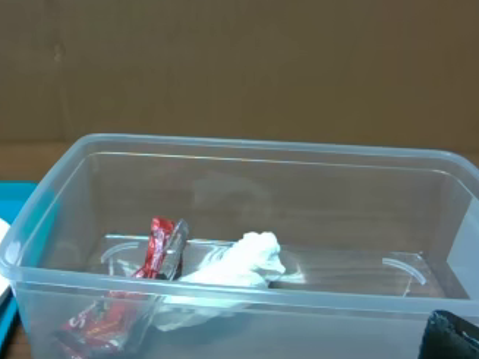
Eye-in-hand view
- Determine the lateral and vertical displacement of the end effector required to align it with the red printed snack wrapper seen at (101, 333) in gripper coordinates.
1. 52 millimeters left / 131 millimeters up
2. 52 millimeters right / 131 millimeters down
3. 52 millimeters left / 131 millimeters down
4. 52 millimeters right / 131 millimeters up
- 3. 52 millimeters left / 131 millimeters down
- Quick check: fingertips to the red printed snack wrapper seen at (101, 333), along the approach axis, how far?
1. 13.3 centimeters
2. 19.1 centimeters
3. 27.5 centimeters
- 1. 13.3 centimeters
